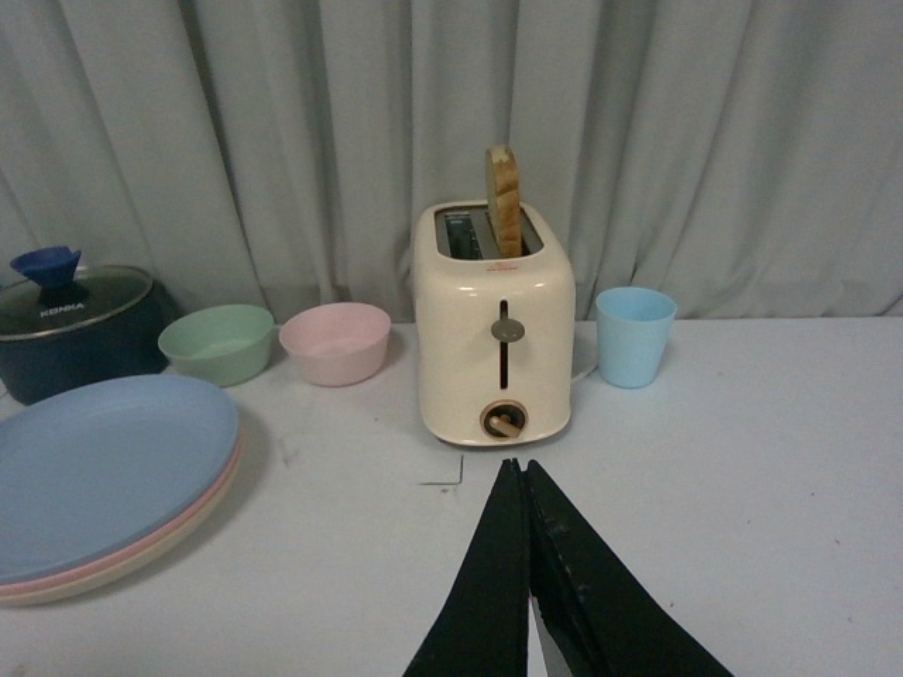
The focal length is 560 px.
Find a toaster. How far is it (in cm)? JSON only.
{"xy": [494, 313], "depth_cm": 41.5}
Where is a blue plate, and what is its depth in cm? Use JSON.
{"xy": [107, 459], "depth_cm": 47.7}
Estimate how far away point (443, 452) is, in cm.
48.6
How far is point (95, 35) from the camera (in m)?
0.488
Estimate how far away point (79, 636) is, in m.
0.351
